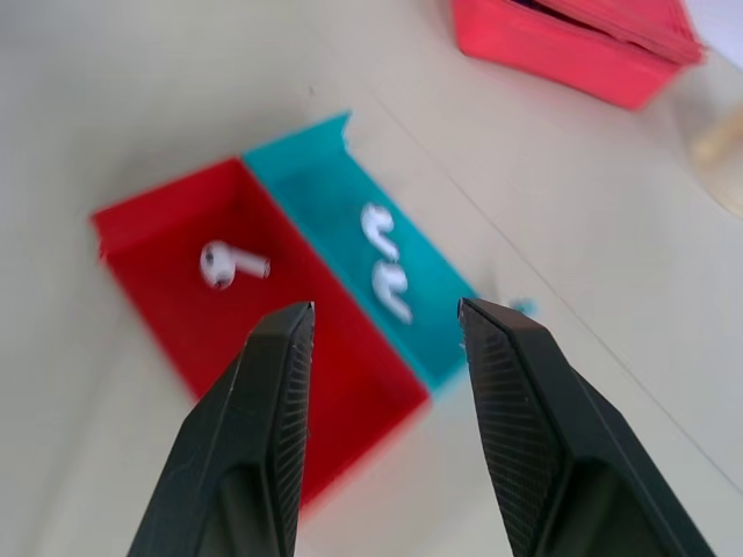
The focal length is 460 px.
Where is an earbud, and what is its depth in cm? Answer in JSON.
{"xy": [223, 260], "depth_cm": 23.1}
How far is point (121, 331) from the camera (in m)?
0.231
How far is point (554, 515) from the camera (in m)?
0.062
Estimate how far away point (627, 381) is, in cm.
30.1
